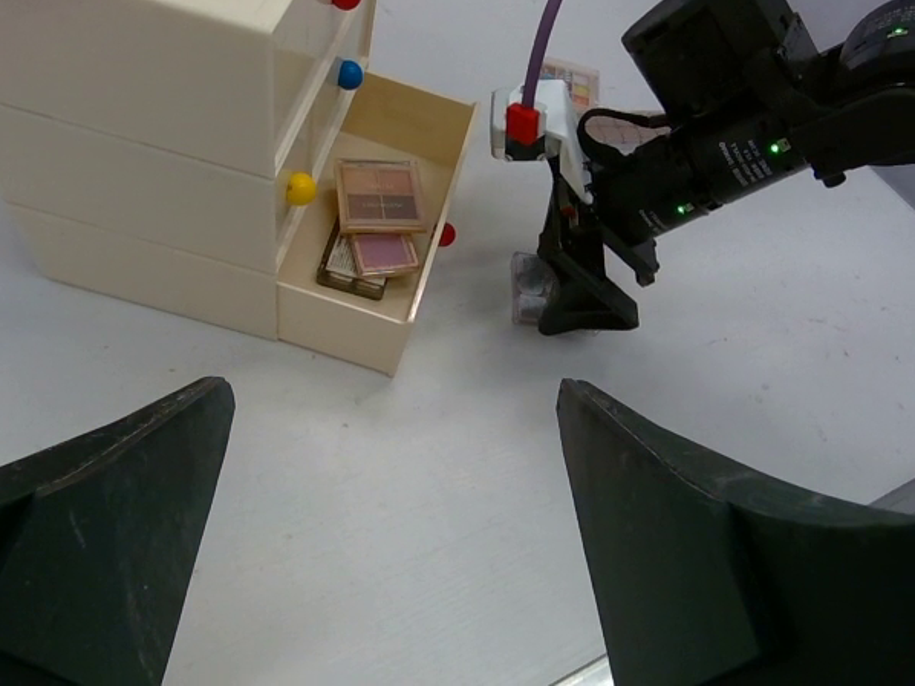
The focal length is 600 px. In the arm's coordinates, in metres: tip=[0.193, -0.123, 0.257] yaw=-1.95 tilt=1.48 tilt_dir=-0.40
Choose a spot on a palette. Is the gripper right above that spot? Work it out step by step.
Palette: pixel (380, 192)
Going straight down, the gripper lands at: (321, 583)
Error right in the image ≈ 0.016 m
Error up in the image ≈ 0.278 m
Image right, in the arm's axes = (cos(yaw), sin(yaw)) = (cos(-1.95), sin(-1.95)) = (-0.370, -0.929)
Image up, in the arm's axes = (-sin(yaw), cos(yaw)) = (0.929, -0.370)
Move = error right × image right + error up × image up = 0.016 × (-0.370, -0.929) + 0.278 × (0.929, -0.370) = (0.252, -0.118) m
New position = tip + move = (0.193, -0.123) + (0.252, -0.118) = (0.445, -0.241) m
Length of the move = √(0.252² + (-0.118)²) = 0.278 m
Lined up (within 0.02 m)? 0.278 ≥ 0.02, so no
